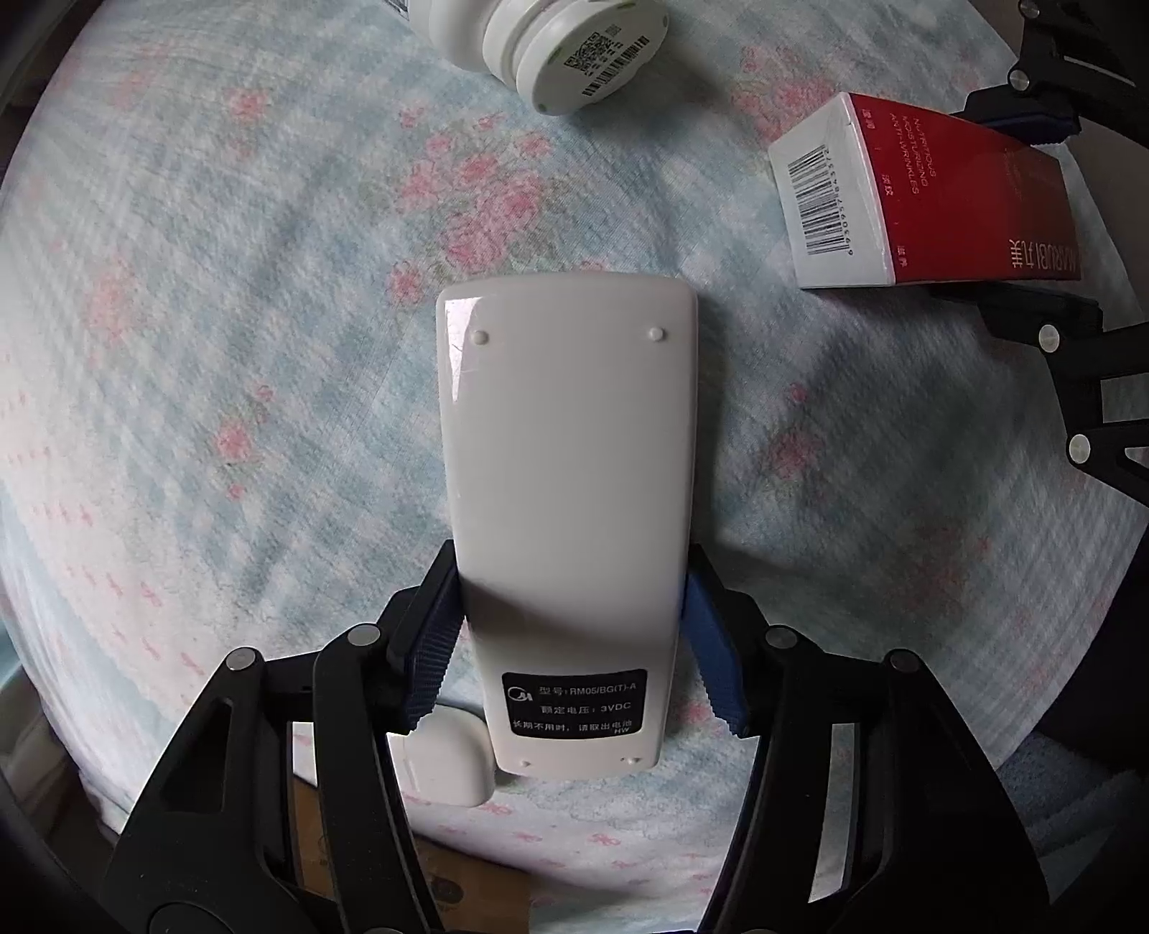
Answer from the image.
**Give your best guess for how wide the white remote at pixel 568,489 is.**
54 mm

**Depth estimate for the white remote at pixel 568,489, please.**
94 mm

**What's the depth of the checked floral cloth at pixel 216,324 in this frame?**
99 mm

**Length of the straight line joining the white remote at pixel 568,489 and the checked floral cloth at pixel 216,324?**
121 mm

